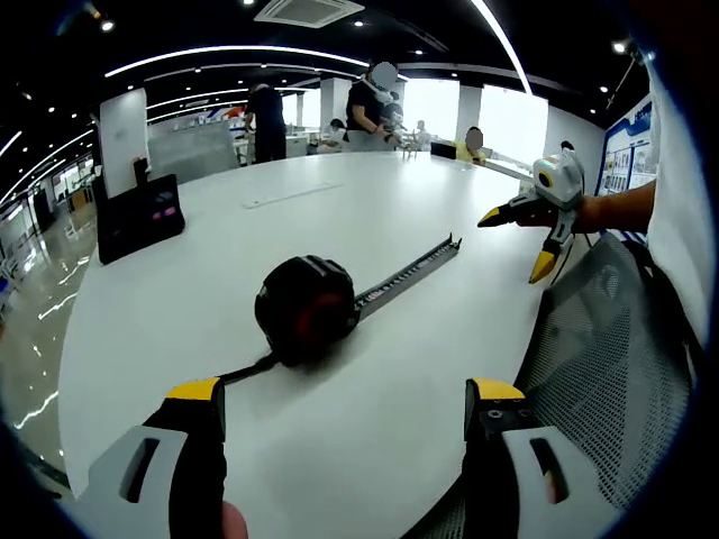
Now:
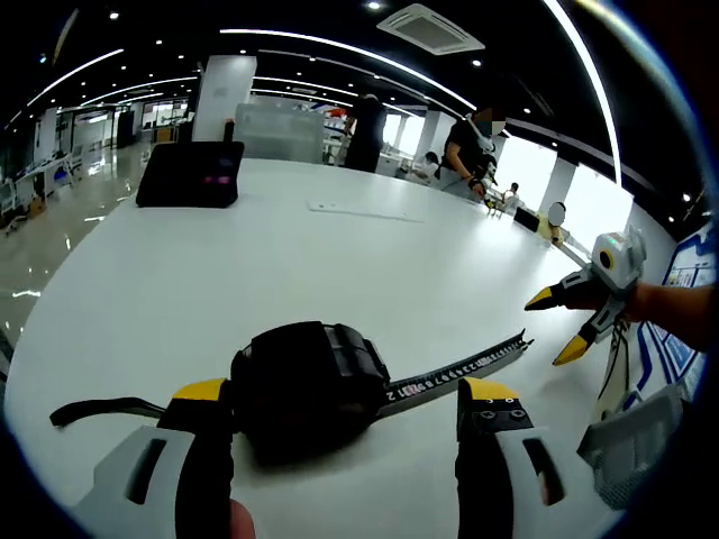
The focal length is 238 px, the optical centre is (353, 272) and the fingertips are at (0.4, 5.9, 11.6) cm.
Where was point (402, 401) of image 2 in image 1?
[370, 305]
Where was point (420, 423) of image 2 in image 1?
[389, 316]
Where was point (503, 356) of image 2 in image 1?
[439, 256]
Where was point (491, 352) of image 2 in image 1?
[428, 255]
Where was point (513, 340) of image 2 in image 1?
[445, 243]
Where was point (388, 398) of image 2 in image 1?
[360, 305]
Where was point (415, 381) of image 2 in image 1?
[375, 289]
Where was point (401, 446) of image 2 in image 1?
[380, 335]
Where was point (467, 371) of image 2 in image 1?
[412, 272]
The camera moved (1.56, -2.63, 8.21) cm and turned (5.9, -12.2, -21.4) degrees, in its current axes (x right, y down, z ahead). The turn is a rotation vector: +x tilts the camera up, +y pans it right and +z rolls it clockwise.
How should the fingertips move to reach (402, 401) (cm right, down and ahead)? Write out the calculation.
In image 1: (370, 305)
Lens distortion: too large to triangulate
Depth by eye ≈ 16.6 cm
Right of the camera ≈ 3.9 cm
Down from the camera ≈ 10.3 cm
Offset = (right, down, depth) - fingertips = (3.9, 10.3, 16.6) - (0.4, 5.9, 11.6) = (3.5, 4.4, 5.0) cm
If I closed now, would that point be between the fingertips? no
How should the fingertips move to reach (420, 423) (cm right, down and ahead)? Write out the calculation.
In image 1: (389, 316)
Lens distortion: too large to triangulate
Depth by eye ≈ 15.6 cm
Right of the camera ≈ 5.4 cm
Down from the camera ≈ 12.1 cm
Offset = (right, down, depth) - fingertips = (5.4, 12.1, 15.6) - (0.4, 5.9, 11.6) = (5.0, 6.2, 4.0) cm
If I closed now, would that point be between the fingertips? no
